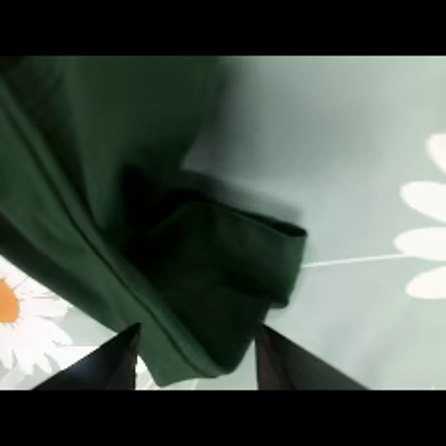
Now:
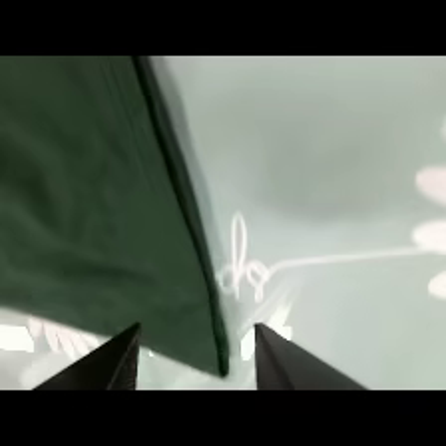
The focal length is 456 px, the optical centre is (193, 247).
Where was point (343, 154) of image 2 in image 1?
[331, 168]
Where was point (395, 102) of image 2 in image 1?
[381, 123]
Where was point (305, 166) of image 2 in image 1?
[295, 178]
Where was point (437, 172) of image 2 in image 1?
[415, 185]
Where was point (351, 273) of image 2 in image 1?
[333, 277]
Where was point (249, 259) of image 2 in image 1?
moved
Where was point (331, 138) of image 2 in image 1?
[321, 153]
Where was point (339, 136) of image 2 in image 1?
[329, 151]
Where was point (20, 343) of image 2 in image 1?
out of view
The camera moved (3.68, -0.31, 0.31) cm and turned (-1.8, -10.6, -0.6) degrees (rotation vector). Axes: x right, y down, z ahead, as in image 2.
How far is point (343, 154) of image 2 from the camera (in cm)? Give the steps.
Same point in image 1: (331, 168)
Lens distortion: small
With the camera's turn undone = (331, 168) rotated by (1.8, 10.6, 0.6) degrees = (432, 148)
Shift in x = 432 - 343 = 89 px
Pixels from centre = 432 - 193 = 239 px
Depth = (focal length × move right - pixels from centre × move ahead) / shift = (456 × 3.68 - 239 × 0.31) / 89 = (1678.08 - 74.09) / 89 = 1603.99 / 89 = 18.0 cm
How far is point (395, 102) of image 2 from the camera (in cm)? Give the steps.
Same point in image 1: (381, 123)
Lens distortion: small
With the camera's turn undone = (381, 123) rotated by (1.8, 10.6, 0.6) degrees = (493, 96)
Shift in x = 493 - 395 = 98 px
Pixels from centre = 493 - 193 = 300 px
Depth = (focal length × move right - pixels from centre × move ahead) / shift = (456 × 3.68 - 300 × 0.31) / 98 = (1678.08 - 93) / 98 = 1585.08 / 98 = 16.2 cm
